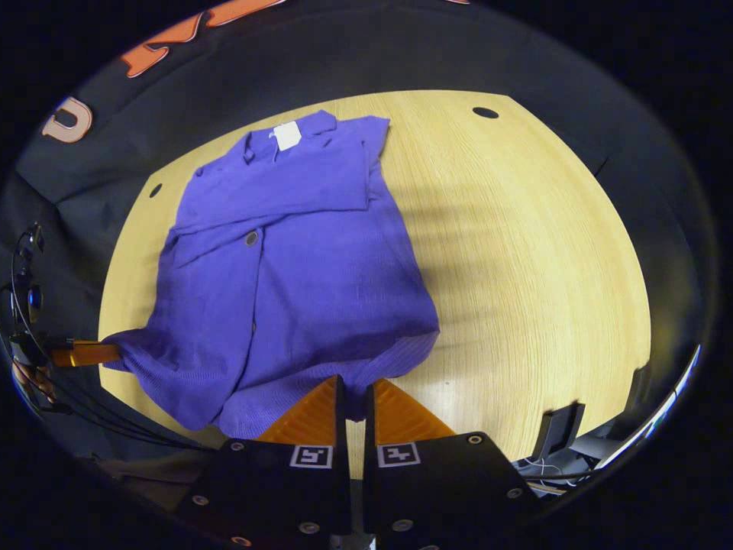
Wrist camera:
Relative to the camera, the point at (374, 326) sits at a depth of 22.4 cm.
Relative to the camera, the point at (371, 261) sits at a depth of 24.9 cm.
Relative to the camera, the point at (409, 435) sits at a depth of 7.4 cm.
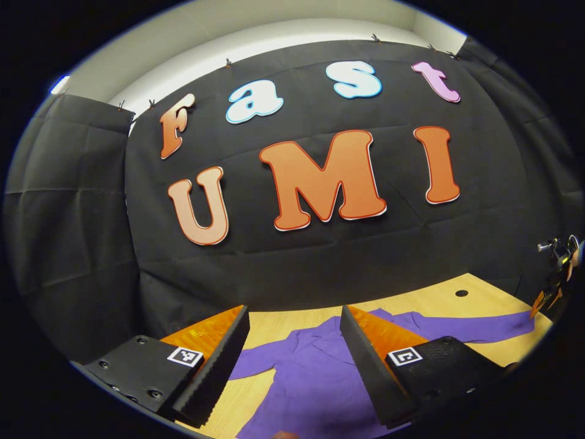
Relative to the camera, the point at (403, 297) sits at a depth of 65.8 cm.
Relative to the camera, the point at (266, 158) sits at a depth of 64.2 cm.
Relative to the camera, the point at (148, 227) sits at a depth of 80.8 cm.
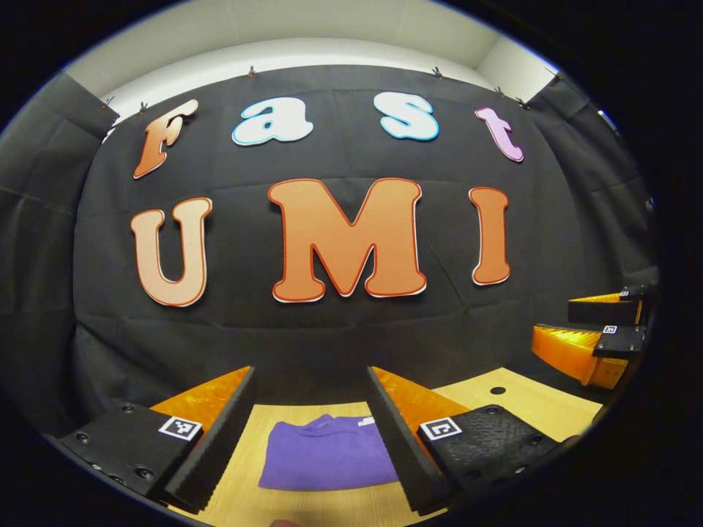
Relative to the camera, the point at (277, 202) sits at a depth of 50.0 cm.
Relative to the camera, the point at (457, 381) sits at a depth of 64.1 cm.
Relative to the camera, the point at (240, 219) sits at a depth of 49.3 cm.
